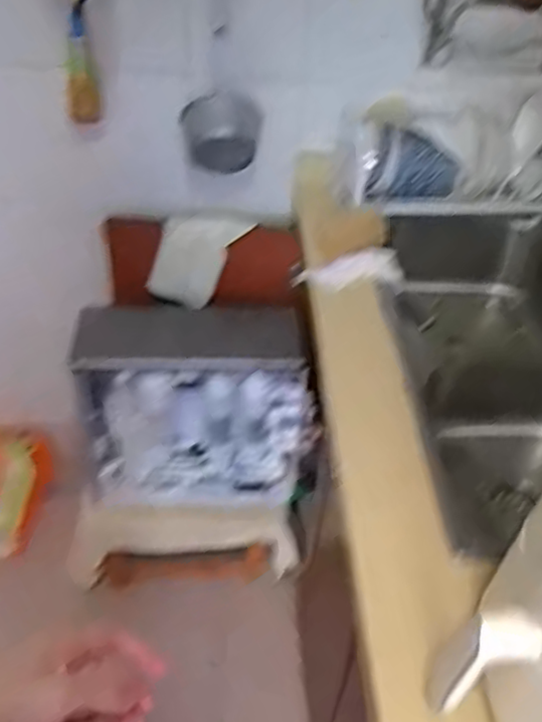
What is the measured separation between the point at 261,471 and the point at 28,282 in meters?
0.74

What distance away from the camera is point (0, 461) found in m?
1.67

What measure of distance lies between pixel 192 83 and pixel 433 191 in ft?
1.42

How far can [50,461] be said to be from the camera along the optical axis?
1704 millimetres

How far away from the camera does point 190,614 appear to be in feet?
4.67

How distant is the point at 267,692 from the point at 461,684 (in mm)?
886

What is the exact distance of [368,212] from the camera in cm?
117.3

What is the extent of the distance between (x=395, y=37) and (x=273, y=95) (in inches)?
8.71

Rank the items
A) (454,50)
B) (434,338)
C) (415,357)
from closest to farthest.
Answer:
1. (415,357)
2. (454,50)
3. (434,338)

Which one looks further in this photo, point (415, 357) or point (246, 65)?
point (246, 65)

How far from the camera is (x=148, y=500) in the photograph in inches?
56.55

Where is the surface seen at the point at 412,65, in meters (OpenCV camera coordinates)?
(0.239, -0.497, 1.177)

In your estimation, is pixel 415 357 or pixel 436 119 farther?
pixel 436 119

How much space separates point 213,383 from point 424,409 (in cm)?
39.7

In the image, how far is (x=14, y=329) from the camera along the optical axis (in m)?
1.79

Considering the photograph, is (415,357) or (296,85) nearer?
(415,357)

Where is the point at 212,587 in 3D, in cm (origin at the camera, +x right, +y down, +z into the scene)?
(-11.3, 45.0, 144.5)

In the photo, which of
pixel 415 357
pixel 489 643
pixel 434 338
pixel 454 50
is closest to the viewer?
pixel 489 643

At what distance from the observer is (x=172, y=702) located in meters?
1.36

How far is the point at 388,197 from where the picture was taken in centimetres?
115.9

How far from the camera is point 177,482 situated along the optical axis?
4.693ft

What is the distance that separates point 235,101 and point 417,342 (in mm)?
504

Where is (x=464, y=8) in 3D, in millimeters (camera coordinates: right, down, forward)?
(297, -542, 1066)
